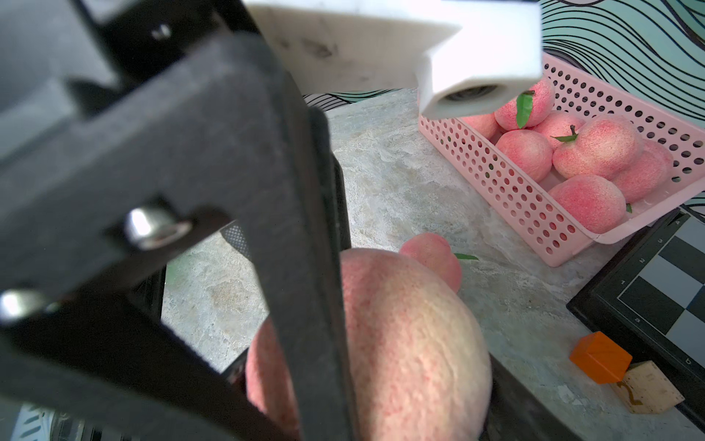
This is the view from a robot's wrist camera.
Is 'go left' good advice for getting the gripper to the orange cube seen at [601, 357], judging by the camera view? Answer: no
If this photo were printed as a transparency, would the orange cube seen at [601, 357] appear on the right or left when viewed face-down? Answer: left
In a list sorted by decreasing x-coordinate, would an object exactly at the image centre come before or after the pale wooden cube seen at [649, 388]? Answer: after
